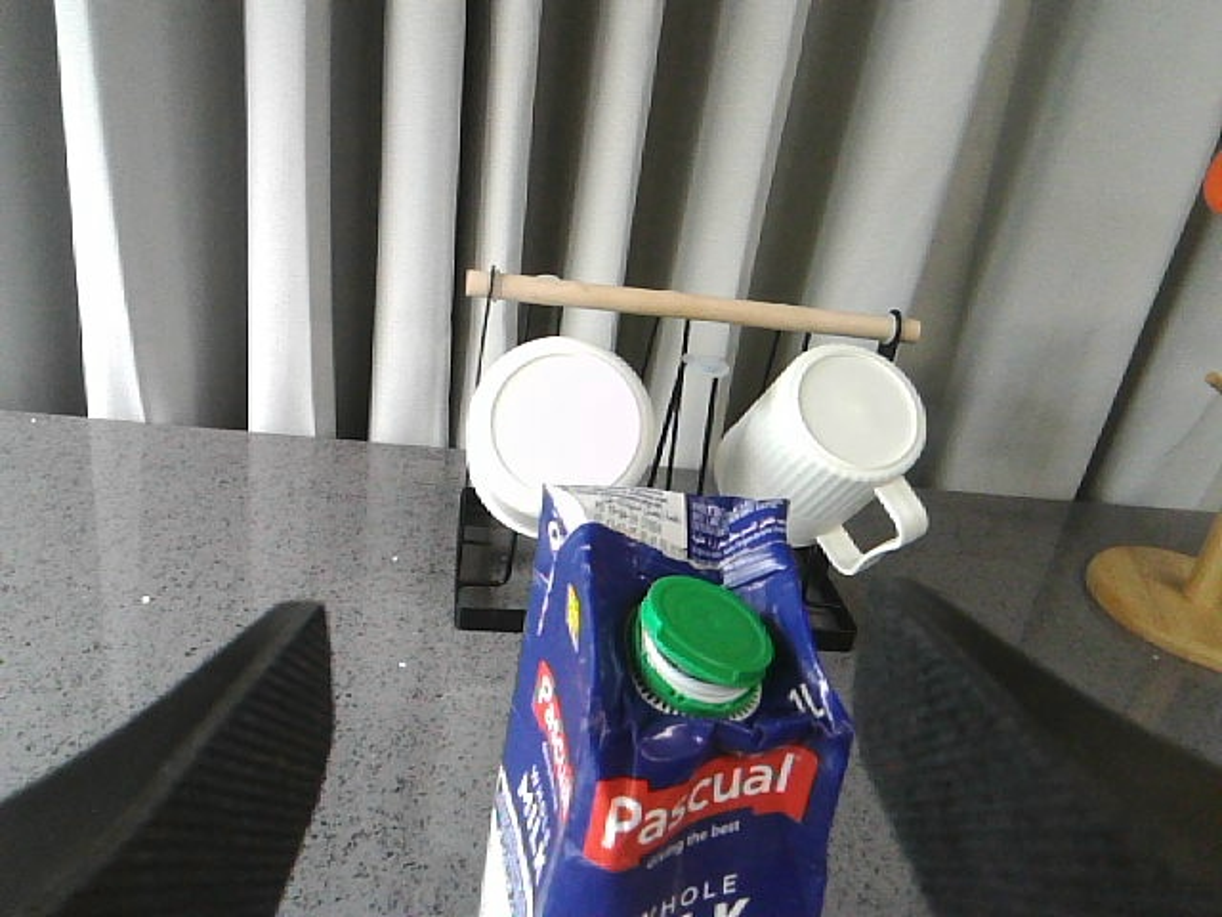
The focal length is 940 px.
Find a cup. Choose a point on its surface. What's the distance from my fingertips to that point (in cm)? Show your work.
Where the fingertips would meet: at (606, 687), depth ≈ 11.6 cm
Cup: at (829, 440), depth ≈ 44.9 cm
Ahead = object depth - fingertip depth = 44.9 - 11.6 = 33.3 cm
Right of the fingertips ≈ 10.5 cm
Down from the fingertips ≈ -2.3 cm
Total distance = sqrt(ahead^2 + right^2 + down^2) = sqrt(33.3^2 + 10.5^2 + (-2.3)^2) = 35.0 cm
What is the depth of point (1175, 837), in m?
0.062
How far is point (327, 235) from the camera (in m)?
0.634
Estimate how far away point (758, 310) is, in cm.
50.2
